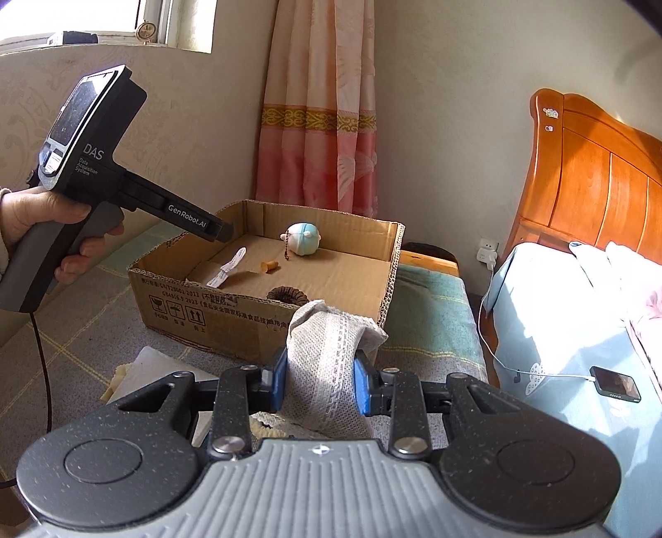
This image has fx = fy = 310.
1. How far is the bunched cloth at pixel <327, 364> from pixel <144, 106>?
~54.9 centimetres
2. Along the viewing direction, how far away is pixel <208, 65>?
~52.3 centimetres
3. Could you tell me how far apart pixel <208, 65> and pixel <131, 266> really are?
~53.3 centimetres
